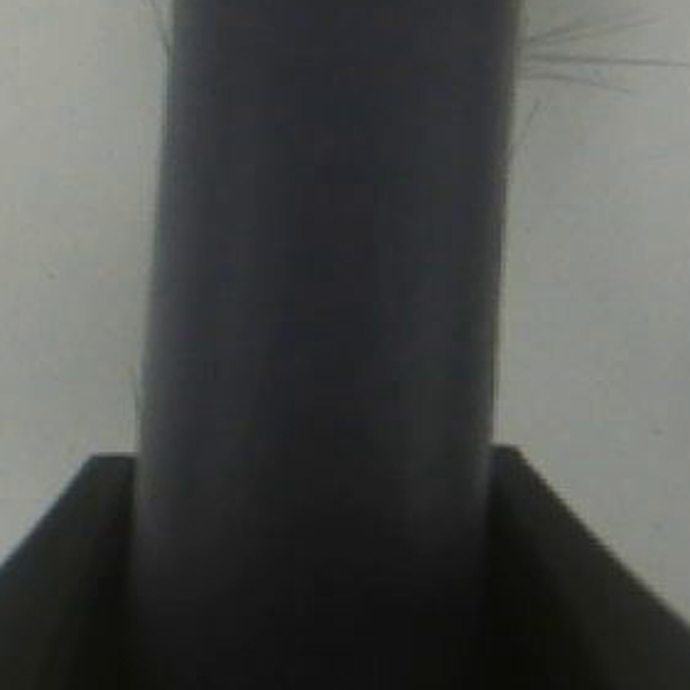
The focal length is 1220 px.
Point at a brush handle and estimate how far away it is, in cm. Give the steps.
Pixel: (345, 165)
Opposite edges: (155, 248), (500, 272)
Size in pixels = √((500 − 155)² + (272 − 248)²) = 346 px
Physical size ≈ 2.8 cm
Depth = focal length × physical size / size in pixels = 1220 × 2.8 / 346 = 9.9 cm
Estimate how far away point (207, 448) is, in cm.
9.4
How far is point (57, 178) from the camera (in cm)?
20.3
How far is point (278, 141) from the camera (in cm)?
9.4
